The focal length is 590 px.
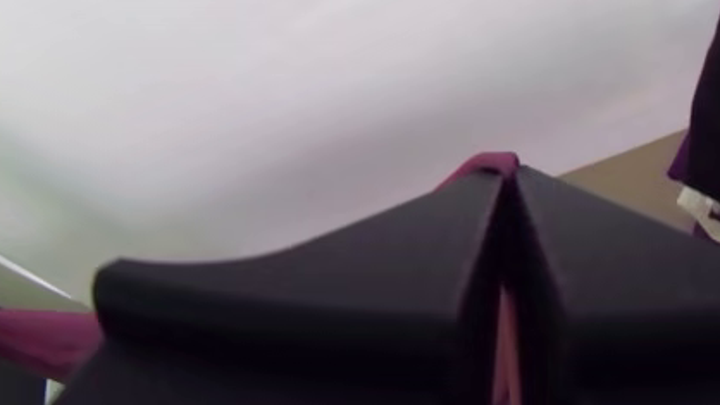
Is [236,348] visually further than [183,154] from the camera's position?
No

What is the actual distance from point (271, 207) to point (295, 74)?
27.3cm

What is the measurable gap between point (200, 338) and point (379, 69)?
49.3 centimetres

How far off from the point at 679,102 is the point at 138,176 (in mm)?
641

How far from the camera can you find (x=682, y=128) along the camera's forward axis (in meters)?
0.47

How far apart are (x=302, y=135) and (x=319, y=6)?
0.19m

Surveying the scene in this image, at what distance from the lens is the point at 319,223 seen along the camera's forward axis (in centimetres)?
79.9

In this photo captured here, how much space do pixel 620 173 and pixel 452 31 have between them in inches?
7.86

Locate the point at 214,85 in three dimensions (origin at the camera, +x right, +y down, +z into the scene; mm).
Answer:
(-145, -106, 565)

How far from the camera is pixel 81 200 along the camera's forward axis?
0.83 m

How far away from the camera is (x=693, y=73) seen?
0.47 metres

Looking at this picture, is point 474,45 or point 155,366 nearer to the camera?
point 155,366

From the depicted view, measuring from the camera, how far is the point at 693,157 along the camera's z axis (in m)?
0.27

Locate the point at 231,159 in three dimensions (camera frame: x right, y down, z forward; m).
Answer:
(-0.149, -0.043, 0.679)

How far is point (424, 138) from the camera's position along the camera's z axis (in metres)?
0.61

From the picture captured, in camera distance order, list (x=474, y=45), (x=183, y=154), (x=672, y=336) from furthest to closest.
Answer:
(x=183, y=154) → (x=474, y=45) → (x=672, y=336)

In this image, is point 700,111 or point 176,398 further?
point 700,111

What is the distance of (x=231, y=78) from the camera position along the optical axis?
55.1 cm

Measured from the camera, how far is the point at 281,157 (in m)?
0.67

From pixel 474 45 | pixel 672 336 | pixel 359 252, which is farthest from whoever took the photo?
pixel 474 45

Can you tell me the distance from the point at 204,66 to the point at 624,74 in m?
0.40

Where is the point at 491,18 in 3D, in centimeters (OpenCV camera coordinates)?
(10.6, -14.9, 45.5)

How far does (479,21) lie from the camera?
459 mm
